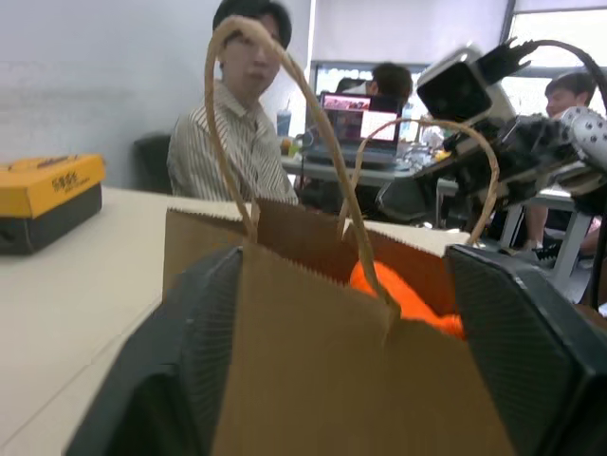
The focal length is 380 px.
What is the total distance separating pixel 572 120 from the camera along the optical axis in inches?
11.50

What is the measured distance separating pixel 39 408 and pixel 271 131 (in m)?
0.83

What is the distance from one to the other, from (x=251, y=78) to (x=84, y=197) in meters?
0.46

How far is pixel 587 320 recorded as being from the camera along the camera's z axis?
0.06 meters

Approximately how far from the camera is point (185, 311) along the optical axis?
67mm

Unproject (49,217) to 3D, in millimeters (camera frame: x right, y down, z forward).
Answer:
(-369, -24, 553)

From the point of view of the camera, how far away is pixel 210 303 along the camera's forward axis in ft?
0.24

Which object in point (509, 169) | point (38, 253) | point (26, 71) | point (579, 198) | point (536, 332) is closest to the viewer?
point (536, 332)

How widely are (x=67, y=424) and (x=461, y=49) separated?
0.39m

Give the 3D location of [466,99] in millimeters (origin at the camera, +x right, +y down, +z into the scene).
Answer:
(121, -97, 269)

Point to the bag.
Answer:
(313,371)

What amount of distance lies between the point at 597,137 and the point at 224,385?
0.35 m

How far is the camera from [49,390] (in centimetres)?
29.9

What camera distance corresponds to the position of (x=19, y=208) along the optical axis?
511mm

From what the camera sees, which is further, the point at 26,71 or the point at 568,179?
the point at 26,71

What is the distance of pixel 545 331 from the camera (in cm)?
6.4

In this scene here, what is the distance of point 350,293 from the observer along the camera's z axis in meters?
0.14

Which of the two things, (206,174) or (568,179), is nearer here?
(568,179)
